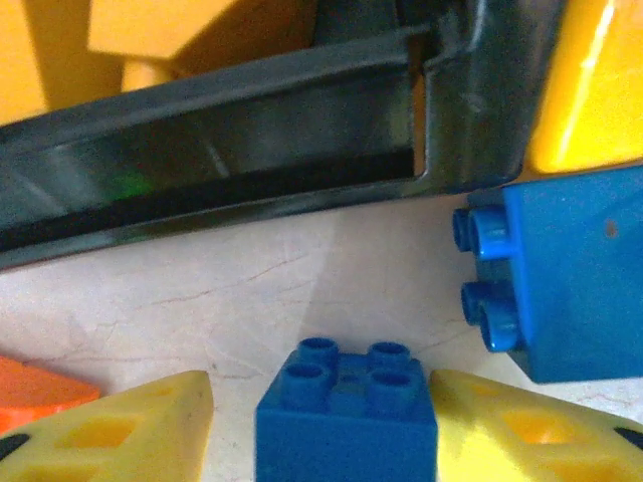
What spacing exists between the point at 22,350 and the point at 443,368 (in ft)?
0.38

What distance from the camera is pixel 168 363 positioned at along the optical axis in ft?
0.34

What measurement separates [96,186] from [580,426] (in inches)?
3.48

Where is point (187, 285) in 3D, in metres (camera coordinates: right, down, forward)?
(-0.033, 0.011, 0.103)

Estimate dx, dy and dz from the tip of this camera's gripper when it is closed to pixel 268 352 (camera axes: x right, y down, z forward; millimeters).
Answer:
(-13, -7, 8)

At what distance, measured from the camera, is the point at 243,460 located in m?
0.10

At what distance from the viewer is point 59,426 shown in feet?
0.21

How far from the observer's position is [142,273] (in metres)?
0.10

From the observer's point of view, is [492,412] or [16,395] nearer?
[492,412]

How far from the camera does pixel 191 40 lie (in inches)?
2.48

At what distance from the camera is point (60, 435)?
0.207ft

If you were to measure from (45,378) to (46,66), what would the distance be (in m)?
0.08

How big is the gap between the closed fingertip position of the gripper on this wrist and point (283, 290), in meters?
0.03

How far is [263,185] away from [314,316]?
0.147 ft

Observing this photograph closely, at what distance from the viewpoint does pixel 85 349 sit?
109mm

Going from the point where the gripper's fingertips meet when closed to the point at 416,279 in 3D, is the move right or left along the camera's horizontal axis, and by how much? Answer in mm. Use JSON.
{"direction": "right", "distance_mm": 23}

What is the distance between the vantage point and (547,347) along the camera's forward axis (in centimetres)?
6.0

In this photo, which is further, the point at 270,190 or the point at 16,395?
the point at 16,395

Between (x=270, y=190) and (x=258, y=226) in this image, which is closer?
(x=270, y=190)

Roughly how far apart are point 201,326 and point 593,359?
0.08m

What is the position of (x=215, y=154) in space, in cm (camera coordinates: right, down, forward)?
(-1.5, -1.3, 6.0)

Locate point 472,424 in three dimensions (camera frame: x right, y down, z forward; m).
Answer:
(0.027, 0.032, 0.068)

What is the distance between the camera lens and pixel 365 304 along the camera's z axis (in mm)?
96

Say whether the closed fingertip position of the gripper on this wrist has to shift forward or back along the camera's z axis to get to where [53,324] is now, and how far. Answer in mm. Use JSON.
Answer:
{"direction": "forward", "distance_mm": 17}
